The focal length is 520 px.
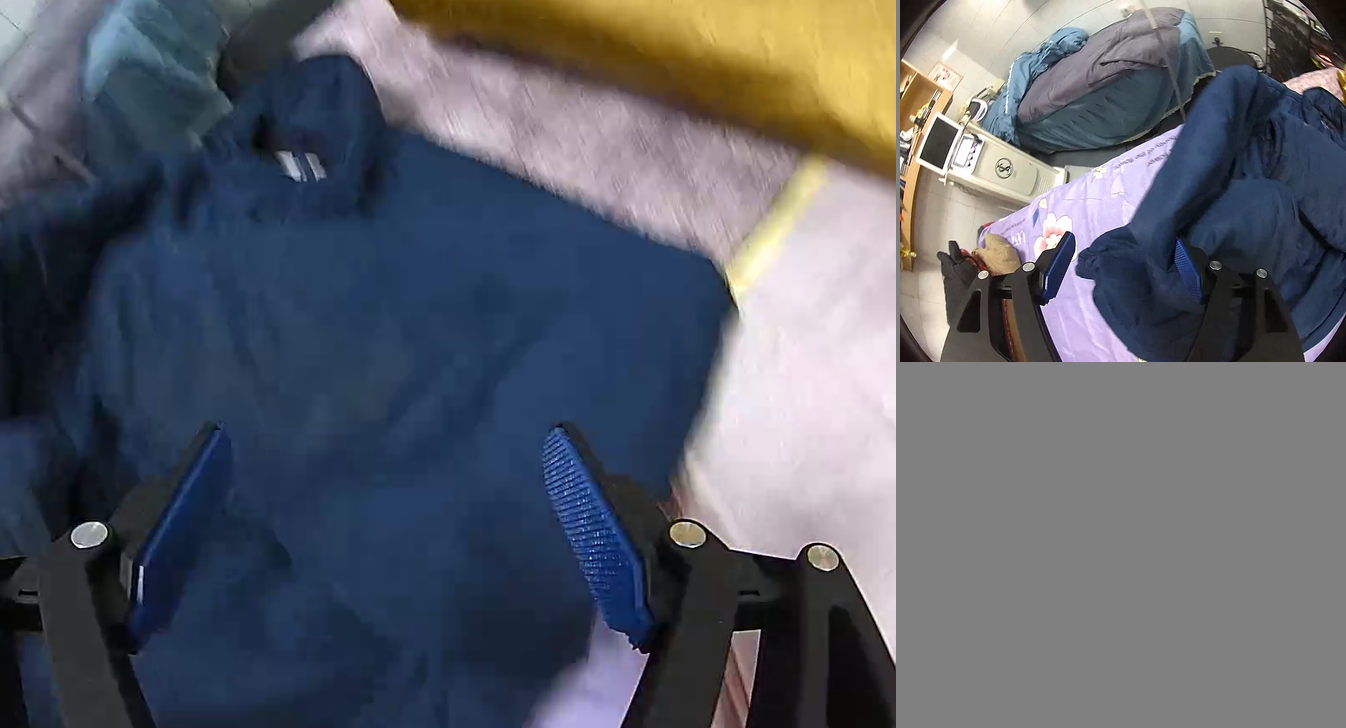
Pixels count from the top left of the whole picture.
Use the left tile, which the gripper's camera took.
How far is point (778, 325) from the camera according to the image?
0.256m

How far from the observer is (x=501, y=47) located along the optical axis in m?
0.349

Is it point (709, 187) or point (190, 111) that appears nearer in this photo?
point (709, 187)

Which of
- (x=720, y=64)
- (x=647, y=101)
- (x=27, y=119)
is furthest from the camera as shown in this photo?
(x=27, y=119)

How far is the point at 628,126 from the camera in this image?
0.998 feet

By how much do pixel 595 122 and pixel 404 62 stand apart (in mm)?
176

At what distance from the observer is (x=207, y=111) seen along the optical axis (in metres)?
0.808

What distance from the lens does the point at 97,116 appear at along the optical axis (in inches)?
23.86

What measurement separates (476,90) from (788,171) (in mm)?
234

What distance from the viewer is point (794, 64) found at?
20.6 centimetres

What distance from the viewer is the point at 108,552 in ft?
0.220

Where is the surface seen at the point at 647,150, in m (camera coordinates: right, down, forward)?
(0.133, -0.133, 0.298)

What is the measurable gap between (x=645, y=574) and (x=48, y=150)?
0.880 metres

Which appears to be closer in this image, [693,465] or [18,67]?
[693,465]

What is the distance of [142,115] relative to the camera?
0.690 m

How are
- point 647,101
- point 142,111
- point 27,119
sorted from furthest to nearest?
1. point 142,111
2. point 27,119
3. point 647,101

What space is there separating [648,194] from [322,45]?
1.116 feet

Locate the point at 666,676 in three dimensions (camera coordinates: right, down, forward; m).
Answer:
(0.029, 0.041, 0.054)

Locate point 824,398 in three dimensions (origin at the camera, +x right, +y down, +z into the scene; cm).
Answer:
(21.5, 2.8, 23.8)

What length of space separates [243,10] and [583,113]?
4.031 feet

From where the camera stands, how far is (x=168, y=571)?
7.4cm

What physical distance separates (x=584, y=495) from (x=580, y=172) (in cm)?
26.9

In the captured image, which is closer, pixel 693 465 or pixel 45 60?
pixel 693 465
